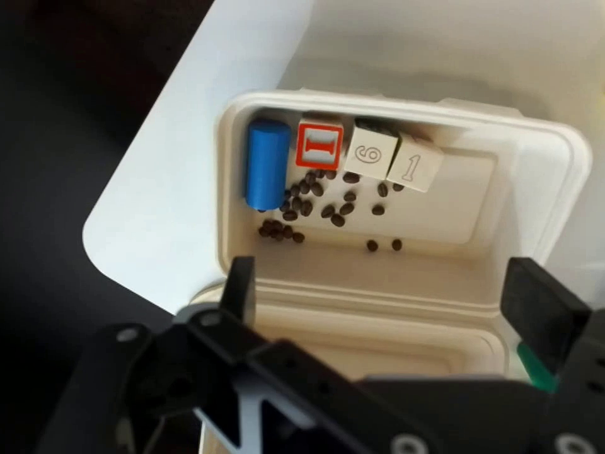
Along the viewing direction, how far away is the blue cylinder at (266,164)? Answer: 32 centimeters.
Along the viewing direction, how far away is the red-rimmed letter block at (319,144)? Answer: 31 centimeters.
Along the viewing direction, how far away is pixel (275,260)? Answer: 37 centimeters.
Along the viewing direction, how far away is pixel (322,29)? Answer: 31 centimeters.
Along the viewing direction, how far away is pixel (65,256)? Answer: 72 centimeters.
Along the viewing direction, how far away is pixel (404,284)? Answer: 37 centimeters.
